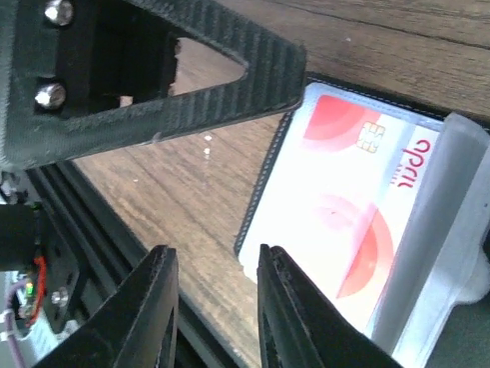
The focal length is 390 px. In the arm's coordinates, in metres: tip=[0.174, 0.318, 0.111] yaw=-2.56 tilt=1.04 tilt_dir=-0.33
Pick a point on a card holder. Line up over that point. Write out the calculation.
Card holder: pixel (467, 338)
Going straight down, the gripper lands at: (369, 263)
Offset right in the image ≈ 0.025 m
Offset up in the image ≈ -0.024 m
Image right, in the arm's axes = (cos(yaw), sin(yaw)) = (cos(-2.56), sin(-2.56)) = (-0.836, -0.549)
Image up, in the arm's axes = (-sin(yaw), cos(yaw)) = (0.549, -0.836)
Move = offset right · image right + offset up · image up = 0.025 · (-0.836, -0.549) + (-0.024) · (0.549, -0.836) = (-0.034, 0.006) m
New position = tip + move = (0.174, 0.318) + (-0.034, 0.006) = (0.140, 0.324) m
Length of the move = √((-0.034)² + 0.006²) = 0.035 m
Already lined up (within 0.02 m)? 0.035 ≥ 0.02, so no
